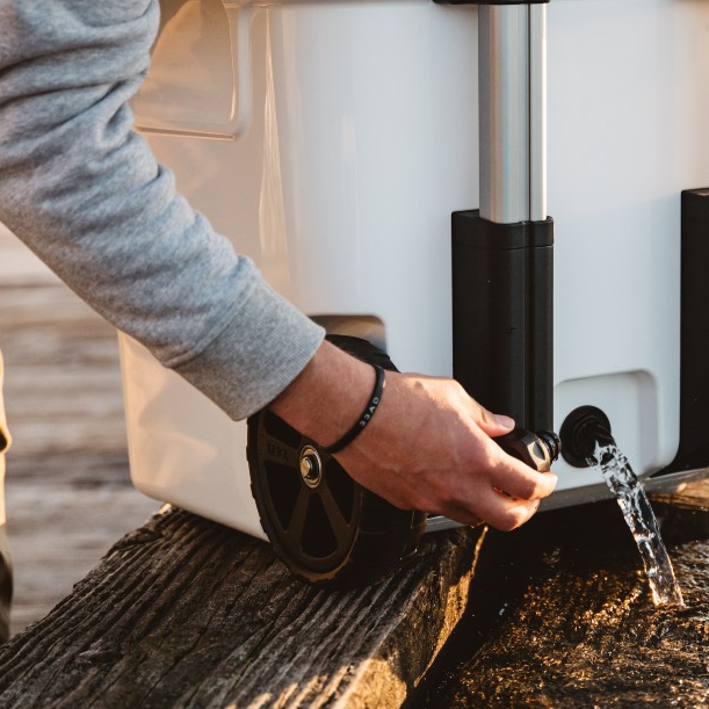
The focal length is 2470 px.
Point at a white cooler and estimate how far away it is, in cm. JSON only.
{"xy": [498, 146], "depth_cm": 171.6}
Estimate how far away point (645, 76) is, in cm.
182.0
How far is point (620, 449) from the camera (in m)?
1.88
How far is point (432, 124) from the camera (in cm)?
172.8
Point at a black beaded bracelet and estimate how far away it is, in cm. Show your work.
Location: (362, 418)
Edge pixels: (335, 454), (383, 368)
Size in the image = √((383 - 335)² + (454 - 368)²) = 98 px
Real size ≈ 6.4 cm
Distance from the camera = focal length · real size / size in the image = 2470 · 6.4 / 98 = 161.3 cm
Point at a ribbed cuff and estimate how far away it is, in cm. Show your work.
Location: (254, 354)
Edge pixels: (207, 396), (299, 311)
Size in the image = √((299 - 207)² + (396 - 311)²) = 125 px
Real size ≈ 8.1 cm
Distance from the camera = focal length · real size / size in the image = 2470 · 8.1 / 125 = 160.1 cm
